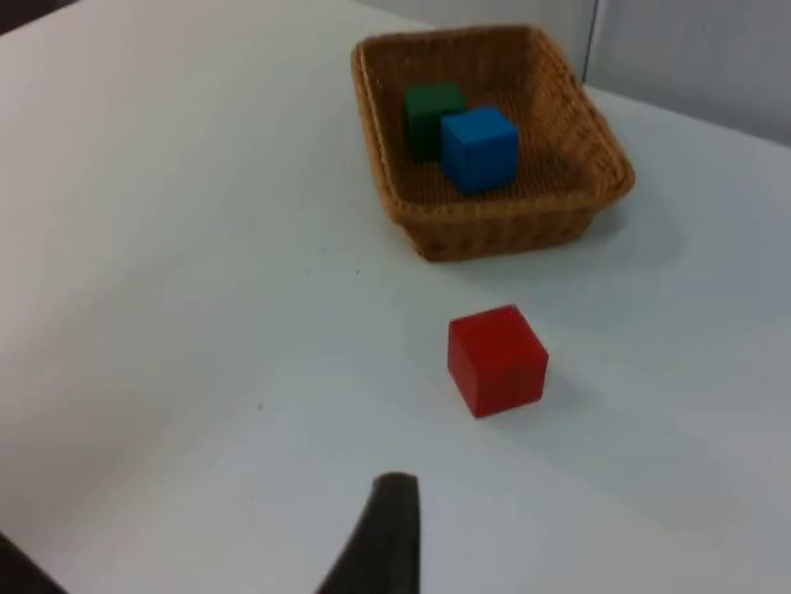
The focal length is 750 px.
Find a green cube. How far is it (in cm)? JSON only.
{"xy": [427, 102], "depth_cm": 66.4}
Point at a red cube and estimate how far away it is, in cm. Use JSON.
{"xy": [498, 359], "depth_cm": 46.9}
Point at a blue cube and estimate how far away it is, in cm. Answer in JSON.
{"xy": [478, 139], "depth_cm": 61.7}
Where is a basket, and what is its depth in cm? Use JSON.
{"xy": [575, 172], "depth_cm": 64.6}
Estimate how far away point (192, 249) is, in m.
0.628
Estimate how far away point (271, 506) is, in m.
0.458
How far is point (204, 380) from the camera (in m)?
0.529
